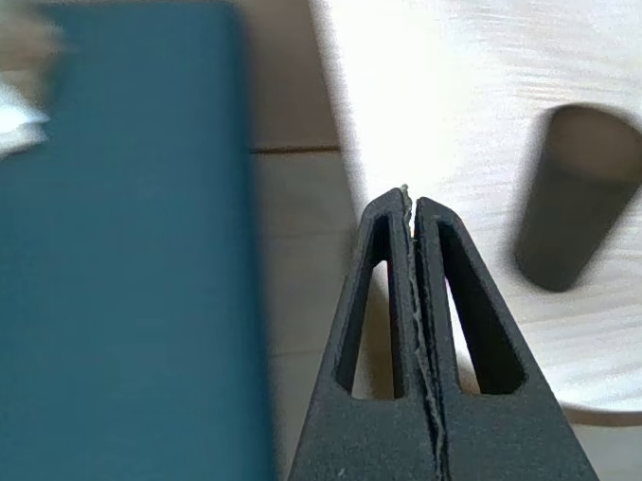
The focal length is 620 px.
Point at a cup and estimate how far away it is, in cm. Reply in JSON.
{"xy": [575, 194], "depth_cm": 37.3}
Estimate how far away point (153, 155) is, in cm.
100.6
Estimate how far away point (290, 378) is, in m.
1.365
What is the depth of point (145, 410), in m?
0.692
